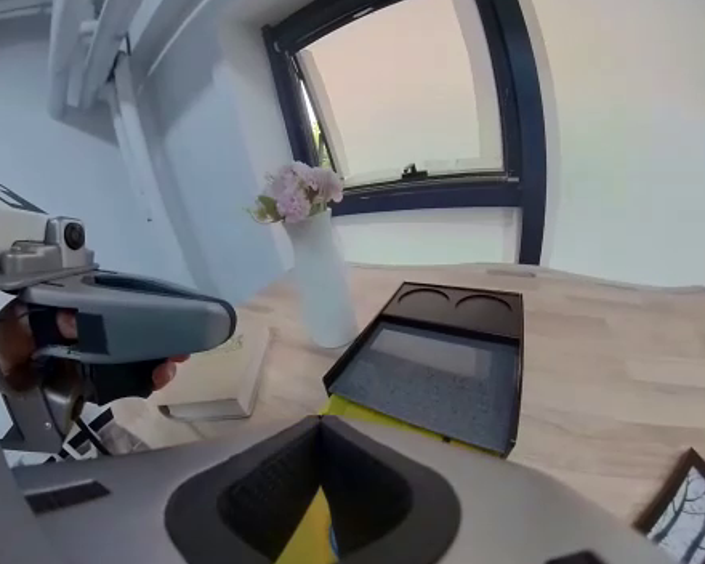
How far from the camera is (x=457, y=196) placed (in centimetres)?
86.0

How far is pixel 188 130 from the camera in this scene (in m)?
0.96

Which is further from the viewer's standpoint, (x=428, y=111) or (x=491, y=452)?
(x=428, y=111)

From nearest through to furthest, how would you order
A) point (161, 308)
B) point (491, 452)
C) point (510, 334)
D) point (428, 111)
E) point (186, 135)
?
point (161, 308) < point (491, 452) < point (510, 334) < point (428, 111) < point (186, 135)

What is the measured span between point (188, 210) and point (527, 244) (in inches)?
68.06

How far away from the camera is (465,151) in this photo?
925 mm

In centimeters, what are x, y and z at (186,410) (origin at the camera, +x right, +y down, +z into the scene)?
(-25.5, 20.1, 29.4)

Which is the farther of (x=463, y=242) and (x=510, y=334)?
(x=463, y=242)

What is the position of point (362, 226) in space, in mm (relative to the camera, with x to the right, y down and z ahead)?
(52, -262, 1142)

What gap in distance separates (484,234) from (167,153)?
1.74m

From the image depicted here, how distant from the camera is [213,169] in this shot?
99.2 cm

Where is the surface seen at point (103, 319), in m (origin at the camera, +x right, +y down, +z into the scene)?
(-0.107, 0.015, 0.072)

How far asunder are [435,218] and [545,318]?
65.5 centimetres

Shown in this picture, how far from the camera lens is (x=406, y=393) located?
0.25 metres

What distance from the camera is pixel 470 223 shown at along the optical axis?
2.969 feet

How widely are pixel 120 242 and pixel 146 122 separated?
0.79 metres

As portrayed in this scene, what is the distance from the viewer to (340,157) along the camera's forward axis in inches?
46.38

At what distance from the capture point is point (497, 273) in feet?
1.88

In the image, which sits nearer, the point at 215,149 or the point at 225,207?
the point at 215,149

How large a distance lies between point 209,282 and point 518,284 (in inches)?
64.73

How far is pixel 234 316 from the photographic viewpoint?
0.402 ft

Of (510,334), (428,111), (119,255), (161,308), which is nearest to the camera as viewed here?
(161,308)

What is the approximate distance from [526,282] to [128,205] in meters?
1.98
